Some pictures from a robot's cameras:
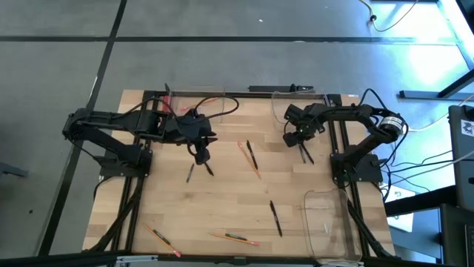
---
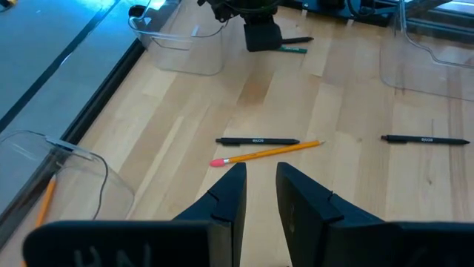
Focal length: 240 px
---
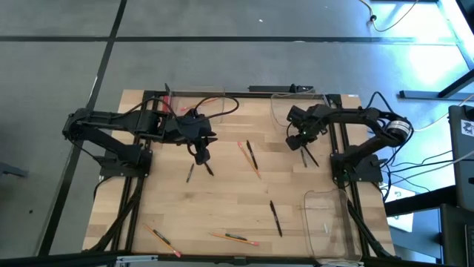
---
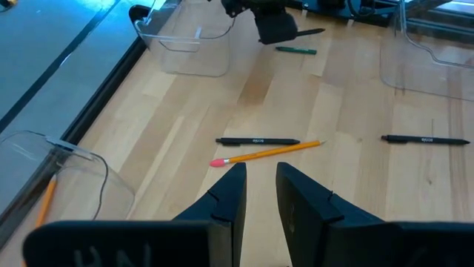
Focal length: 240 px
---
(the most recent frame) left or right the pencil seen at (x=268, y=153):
right
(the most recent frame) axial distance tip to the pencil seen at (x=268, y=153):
10.9 in
